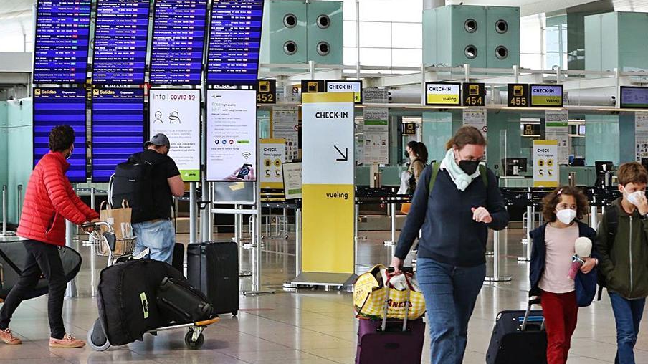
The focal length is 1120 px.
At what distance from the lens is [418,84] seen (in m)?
19.0

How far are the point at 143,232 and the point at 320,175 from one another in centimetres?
313

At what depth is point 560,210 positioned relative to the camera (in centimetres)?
617

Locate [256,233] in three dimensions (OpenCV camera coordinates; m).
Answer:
(-0.67, 0.51, 11.19)

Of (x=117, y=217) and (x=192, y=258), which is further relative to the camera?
(x=192, y=258)

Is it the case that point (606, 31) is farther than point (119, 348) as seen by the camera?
Yes

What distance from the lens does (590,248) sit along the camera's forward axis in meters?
6.07

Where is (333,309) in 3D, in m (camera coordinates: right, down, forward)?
(0.09, 1.15, 10.15)

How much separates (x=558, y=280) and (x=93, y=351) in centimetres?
332

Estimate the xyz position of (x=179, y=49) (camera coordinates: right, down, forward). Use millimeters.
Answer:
(-1415, -1296, 10913)

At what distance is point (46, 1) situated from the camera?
10.4 meters

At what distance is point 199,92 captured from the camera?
35.8 feet

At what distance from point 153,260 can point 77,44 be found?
11.8ft

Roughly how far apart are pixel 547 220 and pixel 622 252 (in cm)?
46

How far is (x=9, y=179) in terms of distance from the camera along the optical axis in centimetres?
2265

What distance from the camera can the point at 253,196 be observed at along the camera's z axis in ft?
37.4

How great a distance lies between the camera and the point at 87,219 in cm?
764

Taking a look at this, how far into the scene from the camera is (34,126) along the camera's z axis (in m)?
10.5

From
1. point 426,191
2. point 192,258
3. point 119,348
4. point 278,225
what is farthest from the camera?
point 278,225

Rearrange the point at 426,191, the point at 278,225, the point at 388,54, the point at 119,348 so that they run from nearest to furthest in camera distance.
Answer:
the point at 426,191 < the point at 119,348 < the point at 278,225 < the point at 388,54

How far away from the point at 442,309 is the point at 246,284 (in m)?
6.73

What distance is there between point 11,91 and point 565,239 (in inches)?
865

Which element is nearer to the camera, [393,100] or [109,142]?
[109,142]
